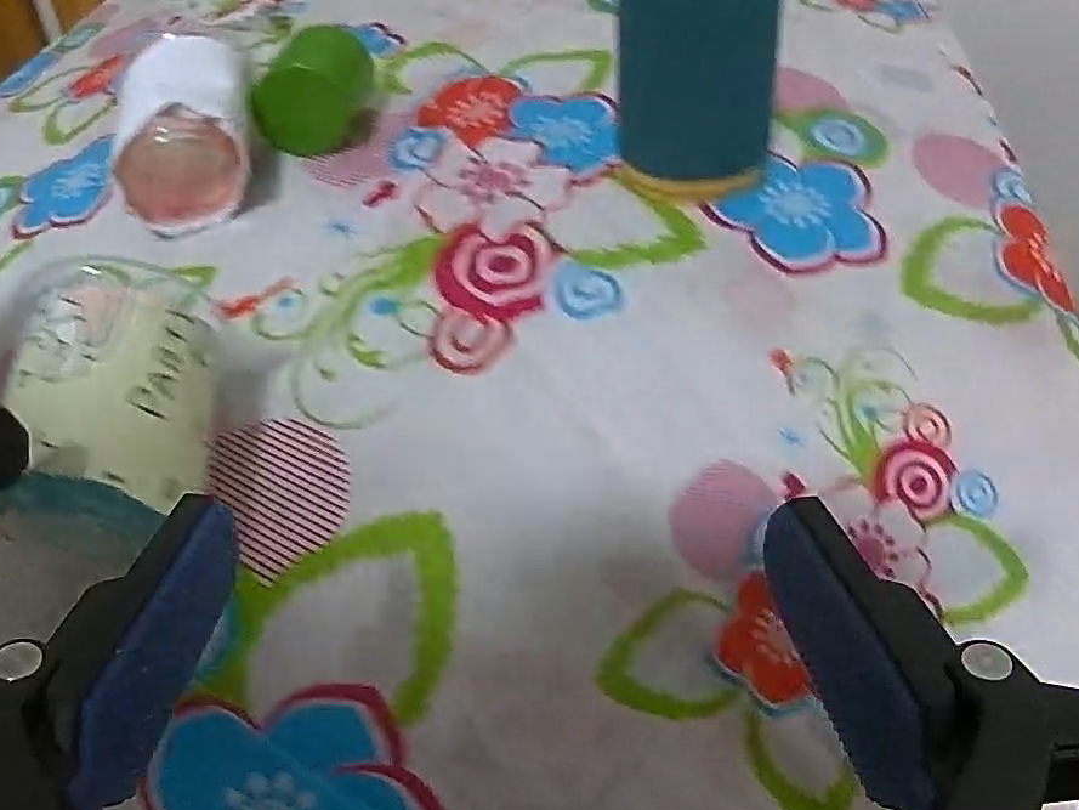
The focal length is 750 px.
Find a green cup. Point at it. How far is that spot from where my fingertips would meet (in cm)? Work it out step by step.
Where the fingertips would meet: at (506, 510), depth ≈ 12.9 cm
Green cup: at (319, 80), depth ≈ 32.3 cm
Forward = object depth - fingertip depth = 32.3 - 12.9 = 19.4 cm
Right of the fingertips ≈ -8.3 cm
Down from the fingertips ≈ -13.8 cm
Distance = √(forward² + right² + down²) = √(19.4² + (-8.3)² + (-13.8)²) = 25.2 cm
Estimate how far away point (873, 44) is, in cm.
40.3
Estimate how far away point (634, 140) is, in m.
0.297
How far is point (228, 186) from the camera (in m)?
0.310
